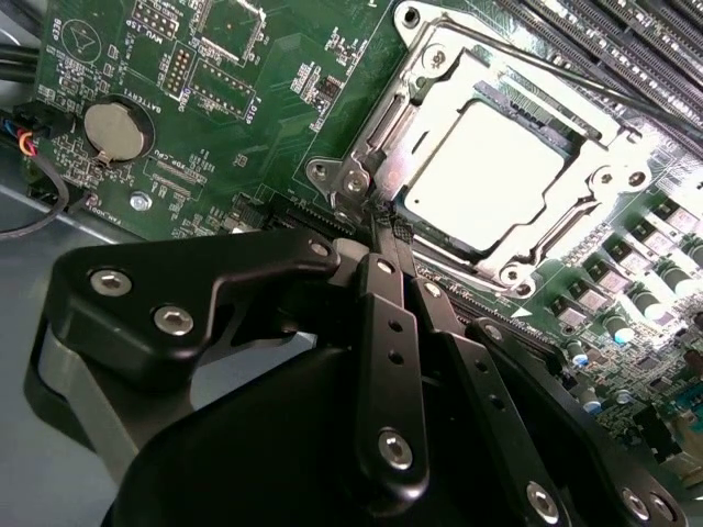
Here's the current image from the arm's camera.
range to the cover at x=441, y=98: 0.132 m
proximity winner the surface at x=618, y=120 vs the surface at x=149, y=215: the surface at x=618, y=120
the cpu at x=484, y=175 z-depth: 0.143 m
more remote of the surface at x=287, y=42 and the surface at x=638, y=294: the surface at x=638, y=294
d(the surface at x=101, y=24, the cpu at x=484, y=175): 0.130 m
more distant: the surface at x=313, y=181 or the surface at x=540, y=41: the surface at x=313, y=181
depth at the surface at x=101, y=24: 0.133 m
